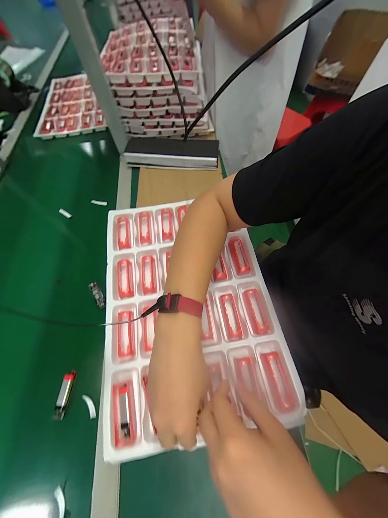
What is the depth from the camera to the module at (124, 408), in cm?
29.2
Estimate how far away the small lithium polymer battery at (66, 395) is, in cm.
33.7
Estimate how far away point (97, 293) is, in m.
0.41
